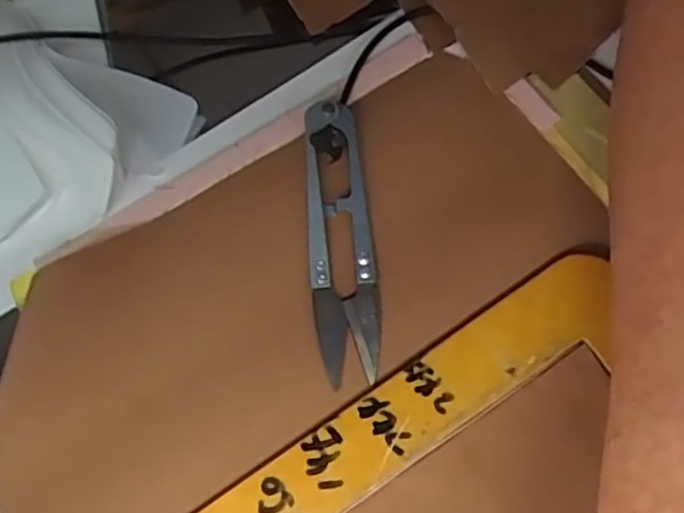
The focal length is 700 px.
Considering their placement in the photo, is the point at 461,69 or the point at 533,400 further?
the point at 461,69

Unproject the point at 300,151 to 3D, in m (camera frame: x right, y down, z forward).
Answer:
(-0.016, -0.040, 0.265)

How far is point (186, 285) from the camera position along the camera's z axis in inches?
9.84

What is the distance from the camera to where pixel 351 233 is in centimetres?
24.7

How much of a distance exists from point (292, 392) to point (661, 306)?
119 mm

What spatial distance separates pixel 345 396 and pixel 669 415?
0.344 ft

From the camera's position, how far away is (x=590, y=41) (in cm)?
26.2

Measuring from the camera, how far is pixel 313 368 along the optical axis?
236 mm

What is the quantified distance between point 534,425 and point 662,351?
2.39 inches

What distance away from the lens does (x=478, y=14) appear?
10.42 inches

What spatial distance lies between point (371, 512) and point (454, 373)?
1.99 inches

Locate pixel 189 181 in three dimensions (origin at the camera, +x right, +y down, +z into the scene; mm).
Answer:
(-57, -28, 261)

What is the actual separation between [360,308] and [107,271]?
0.091 m

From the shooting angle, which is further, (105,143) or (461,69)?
(461,69)

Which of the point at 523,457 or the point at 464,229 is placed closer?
the point at 523,457

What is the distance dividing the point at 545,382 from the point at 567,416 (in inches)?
0.49

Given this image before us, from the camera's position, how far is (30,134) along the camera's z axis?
24.5 cm

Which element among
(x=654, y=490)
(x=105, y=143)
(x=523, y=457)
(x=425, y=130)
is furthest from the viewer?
(x=425, y=130)

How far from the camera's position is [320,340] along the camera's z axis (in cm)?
23.9

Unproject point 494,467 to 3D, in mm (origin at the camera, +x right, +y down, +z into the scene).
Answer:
(47, 65, 216)

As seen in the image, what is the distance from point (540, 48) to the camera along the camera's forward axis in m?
0.262

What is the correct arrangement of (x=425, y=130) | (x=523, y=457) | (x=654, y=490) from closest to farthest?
(x=654, y=490)
(x=523, y=457)
(x=425, y=130)

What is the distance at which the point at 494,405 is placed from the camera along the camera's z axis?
22.1 cm
